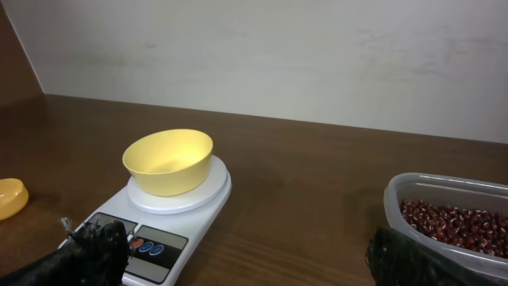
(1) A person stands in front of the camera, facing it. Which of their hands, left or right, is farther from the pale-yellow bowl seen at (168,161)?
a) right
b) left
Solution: b
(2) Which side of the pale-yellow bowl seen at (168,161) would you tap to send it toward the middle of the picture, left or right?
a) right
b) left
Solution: b
